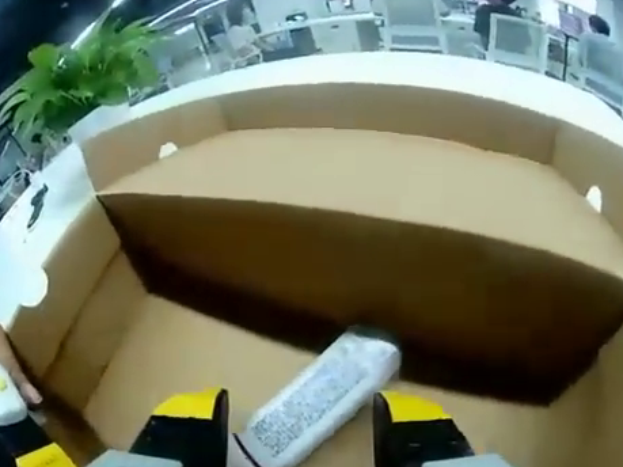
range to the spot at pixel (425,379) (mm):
121
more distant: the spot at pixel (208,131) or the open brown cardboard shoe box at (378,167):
spot at pixel (208,131)
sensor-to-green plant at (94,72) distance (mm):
338
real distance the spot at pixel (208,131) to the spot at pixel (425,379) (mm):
248
